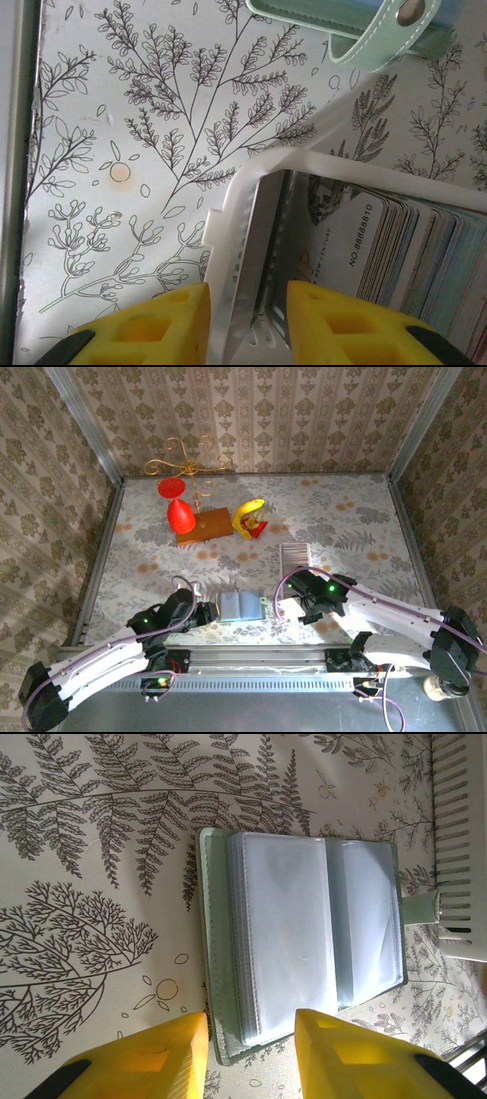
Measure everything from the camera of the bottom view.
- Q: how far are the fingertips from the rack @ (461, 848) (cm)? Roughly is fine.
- The fingertips are 24 centimeters from the rack @ (461, 848).
